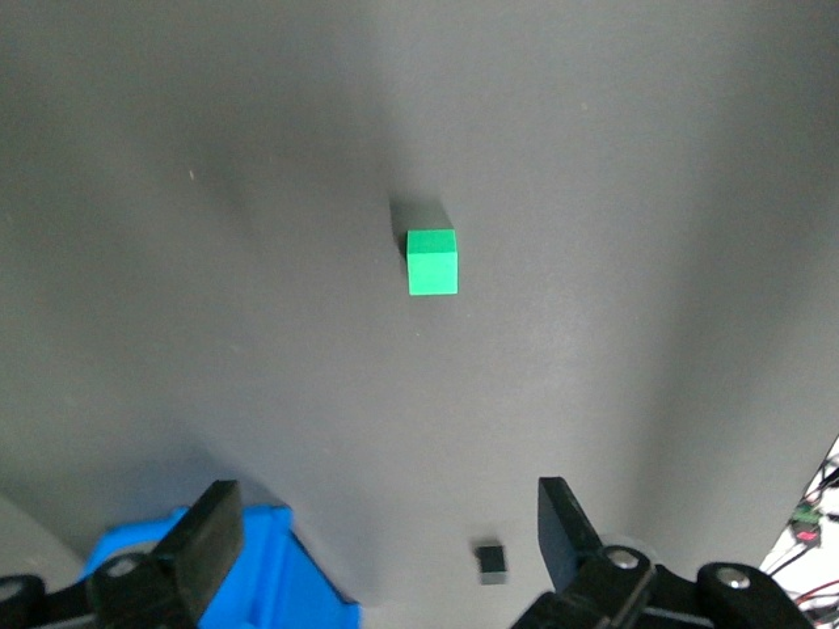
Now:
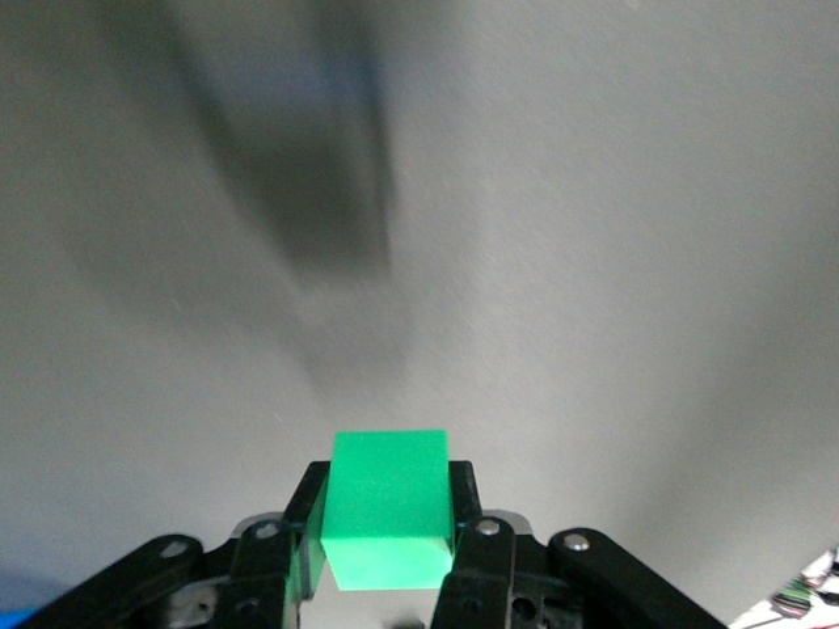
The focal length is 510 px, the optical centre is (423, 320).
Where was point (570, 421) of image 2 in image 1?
[590, 332]
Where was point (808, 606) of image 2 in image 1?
[818, 529]
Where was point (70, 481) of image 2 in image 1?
[291, 385]
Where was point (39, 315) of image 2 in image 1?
[311, 268]
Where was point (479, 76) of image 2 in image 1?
[523, 140]
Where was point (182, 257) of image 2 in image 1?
[386, 232]
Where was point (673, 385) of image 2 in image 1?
[649, 304]
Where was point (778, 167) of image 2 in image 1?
[670, 169]
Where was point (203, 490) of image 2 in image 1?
[366, 393]
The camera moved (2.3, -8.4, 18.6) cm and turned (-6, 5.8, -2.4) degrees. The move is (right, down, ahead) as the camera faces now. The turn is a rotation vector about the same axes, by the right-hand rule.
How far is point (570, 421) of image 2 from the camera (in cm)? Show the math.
Match in image 1: (590, 332)
Lens distortion: small
Corrected for the turn = (590, 332) rotated by (6, -5.8, 2.4) degrees = (535, 285)
Shift in y = 285 - 421 = -136 px
Pixels from centre = 285 - 320 = -35 px
Depth = (focal length * move down - pixels from centre * move ahead) / shift = (510 * (-8.4) - (-35) * 18.6) / (-136) = (-4284 - (-651)) / (-136) = -3633 / (-136) = 26.7 cm
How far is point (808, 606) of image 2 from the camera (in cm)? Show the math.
Match in image 1: (818, 529)
Lens distortion: small
Corrected for the turn = (818, 529) rotated by (6, -5.8, 2.4) degrees = (722, 471)
Shift in y = 471 - 606 = -135 px
Pixels from centre = 471 - 320 = 151 px
Depth = (focal length * move down - pixels from centre * move ahead) / shift = (510 * (-8.4) - 151 * 18.6) / (-135) = (-4284 - 2808.6) / (-135) = -7092.6 / (-135) = 52.5 cm
